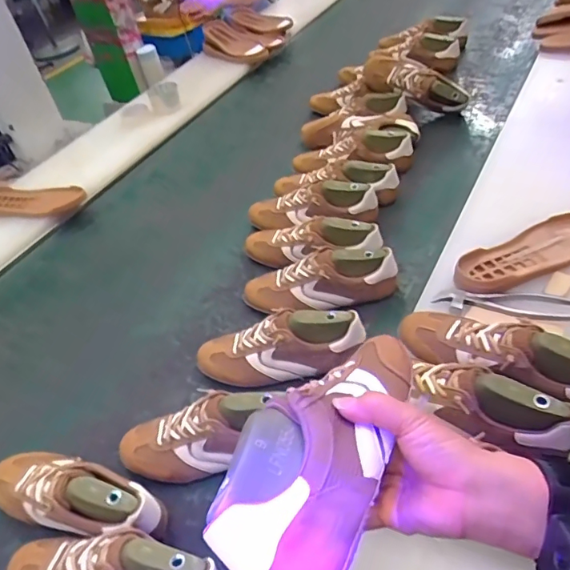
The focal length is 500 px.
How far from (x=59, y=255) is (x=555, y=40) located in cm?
139.1

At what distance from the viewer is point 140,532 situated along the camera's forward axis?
576 mm

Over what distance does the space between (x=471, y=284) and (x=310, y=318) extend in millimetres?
250

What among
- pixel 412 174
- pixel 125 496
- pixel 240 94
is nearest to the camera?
pixel 125 496

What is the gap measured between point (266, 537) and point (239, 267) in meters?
0.735

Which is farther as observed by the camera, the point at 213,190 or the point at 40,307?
the point at 213,190

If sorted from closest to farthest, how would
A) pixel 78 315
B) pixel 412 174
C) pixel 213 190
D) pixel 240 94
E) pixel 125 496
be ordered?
1. pixel 125 496
2. pixel 78 315
3. pixel 412 174
4. pixel 213 190
5. pixel 240 94

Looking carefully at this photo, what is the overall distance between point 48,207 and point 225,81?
2.493ft

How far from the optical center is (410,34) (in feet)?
4.978

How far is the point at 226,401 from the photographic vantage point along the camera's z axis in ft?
2.182

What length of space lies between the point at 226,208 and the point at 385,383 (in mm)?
889

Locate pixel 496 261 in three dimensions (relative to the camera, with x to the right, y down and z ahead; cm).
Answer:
(33.8, -3.8, 79.8)

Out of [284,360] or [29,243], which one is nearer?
[284,360]

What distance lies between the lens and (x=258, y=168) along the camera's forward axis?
1275 mm

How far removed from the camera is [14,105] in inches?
52.27

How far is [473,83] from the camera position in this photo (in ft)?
4.463

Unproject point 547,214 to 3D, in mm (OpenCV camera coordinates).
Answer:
(642, -172, 1221)

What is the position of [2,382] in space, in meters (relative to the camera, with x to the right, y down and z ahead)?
(-0.490, 0.168, 0.857)

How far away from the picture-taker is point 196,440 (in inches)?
26.34

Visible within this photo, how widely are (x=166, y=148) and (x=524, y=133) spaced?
0.917 metres

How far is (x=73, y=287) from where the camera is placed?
3.513 feet

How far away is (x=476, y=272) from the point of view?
2.589 ft

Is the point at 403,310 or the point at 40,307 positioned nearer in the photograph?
the point at 403,310
